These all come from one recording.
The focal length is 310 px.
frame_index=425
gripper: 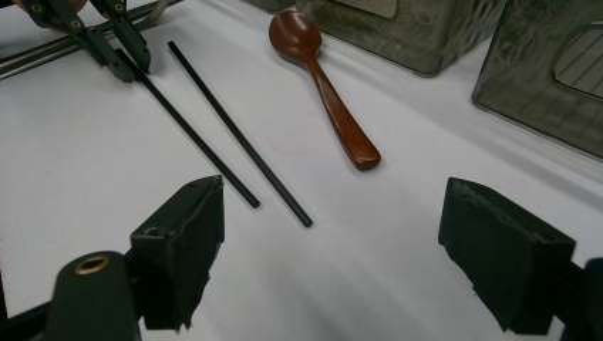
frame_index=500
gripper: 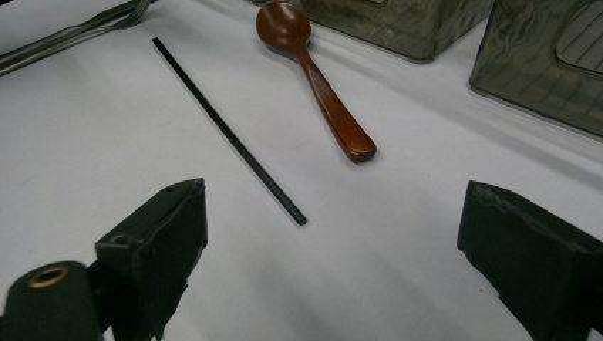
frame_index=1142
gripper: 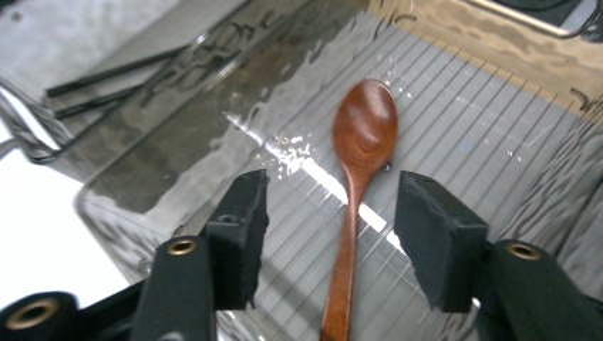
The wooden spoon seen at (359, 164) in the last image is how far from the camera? 18.7cm.
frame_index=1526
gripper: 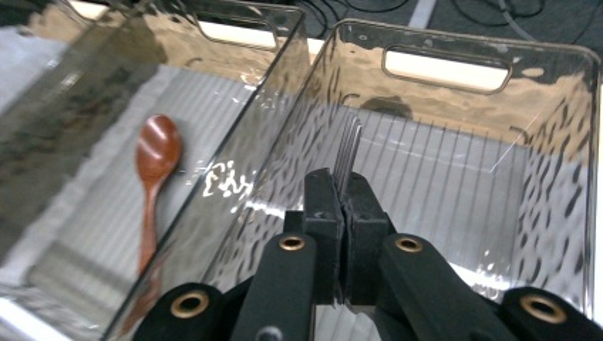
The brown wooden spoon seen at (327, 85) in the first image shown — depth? 21.1cm.
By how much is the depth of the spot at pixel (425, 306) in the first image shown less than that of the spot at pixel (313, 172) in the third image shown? 8.0cm.
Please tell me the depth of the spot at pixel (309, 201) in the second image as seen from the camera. 15.2cm.
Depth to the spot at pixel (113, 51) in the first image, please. 23.8cm.
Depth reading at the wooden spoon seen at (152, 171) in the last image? 25.6cm.
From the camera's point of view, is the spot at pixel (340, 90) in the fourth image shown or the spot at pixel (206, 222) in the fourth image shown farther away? The spot at pixel (340, 90) in the fourth image shown.
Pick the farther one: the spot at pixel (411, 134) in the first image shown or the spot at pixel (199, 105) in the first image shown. The spot at pixel (199, 105) in the first image shown.
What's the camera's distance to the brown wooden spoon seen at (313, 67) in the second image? 20.9cm.
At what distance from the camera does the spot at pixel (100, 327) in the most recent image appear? 21.7cm.
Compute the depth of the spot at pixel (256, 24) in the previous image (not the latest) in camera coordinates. 18.1cm.
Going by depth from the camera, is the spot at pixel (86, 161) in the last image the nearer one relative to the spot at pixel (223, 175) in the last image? Nope.
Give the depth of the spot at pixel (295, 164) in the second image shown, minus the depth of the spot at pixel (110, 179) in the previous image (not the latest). 3.0cm.
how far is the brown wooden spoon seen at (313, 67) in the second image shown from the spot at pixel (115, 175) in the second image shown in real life 14.1cm.
